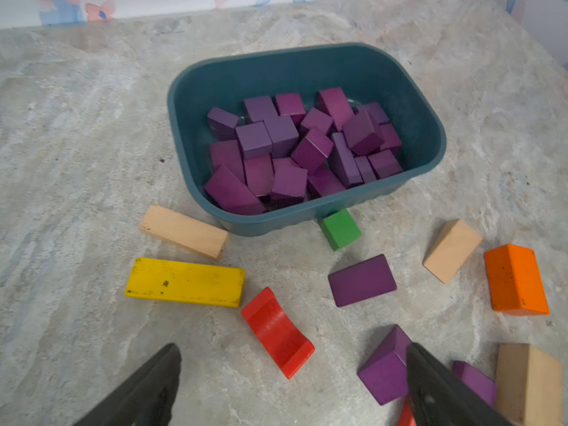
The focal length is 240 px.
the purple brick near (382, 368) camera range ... 184mm
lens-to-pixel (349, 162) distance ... 243mm
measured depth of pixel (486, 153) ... 309mm
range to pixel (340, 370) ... 196mm
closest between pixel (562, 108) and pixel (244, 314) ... pixel (244, 314)
